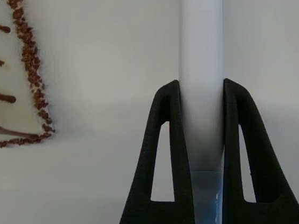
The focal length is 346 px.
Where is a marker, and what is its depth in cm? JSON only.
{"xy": [200, 20], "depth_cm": 13.9}
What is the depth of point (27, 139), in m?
0.179
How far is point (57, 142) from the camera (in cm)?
18.5
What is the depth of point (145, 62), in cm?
18.2
